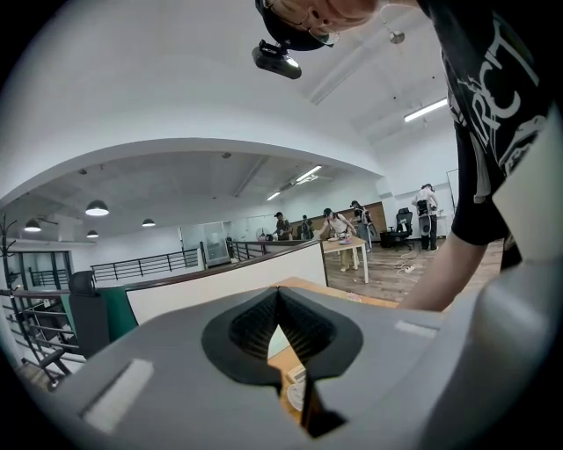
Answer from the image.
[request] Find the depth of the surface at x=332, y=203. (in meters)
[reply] 5.09 meters
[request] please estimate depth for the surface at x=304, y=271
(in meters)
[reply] 1.32 meters
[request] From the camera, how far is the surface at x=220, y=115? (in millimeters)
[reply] 1029 millimeters
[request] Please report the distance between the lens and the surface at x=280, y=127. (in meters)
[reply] 1.42 meters
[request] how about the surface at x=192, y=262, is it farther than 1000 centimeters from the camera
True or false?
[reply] false
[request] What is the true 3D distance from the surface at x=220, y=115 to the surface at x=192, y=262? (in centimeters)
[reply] 619 centimeters
